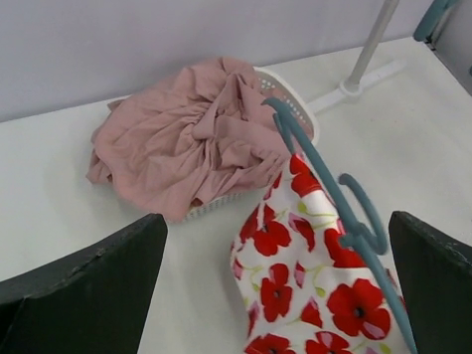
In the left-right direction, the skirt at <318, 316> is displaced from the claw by 4 cm right.
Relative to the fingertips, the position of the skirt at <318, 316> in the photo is lower.
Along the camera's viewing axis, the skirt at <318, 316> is 39 cm out.
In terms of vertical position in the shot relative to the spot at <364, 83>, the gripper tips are further down.
